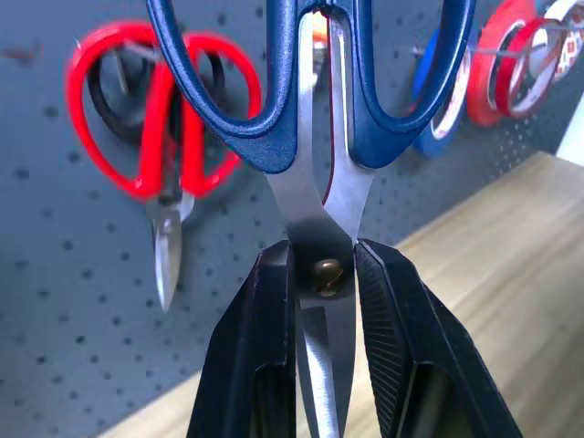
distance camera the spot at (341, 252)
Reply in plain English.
Looking through the camera, the spot at (341, 252) is about 3.8 inches away.
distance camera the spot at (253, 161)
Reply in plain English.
Looking through the camera, the spot at (253, 161) is about 3.2 inches away.
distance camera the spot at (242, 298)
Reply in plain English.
Looking through the camera, the spot at (242, 298) is about 2.9 inches away.
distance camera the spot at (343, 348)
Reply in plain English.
Looking through the camera, the spot at (343, 348) is about 4.1 inches away.
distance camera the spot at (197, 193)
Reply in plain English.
Looking through the camera, the spot at (197, 193) is about 8.0 inches away.
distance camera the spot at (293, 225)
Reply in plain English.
Looking through the camera, the spot at (293, 225) is about 3.6 inches away.
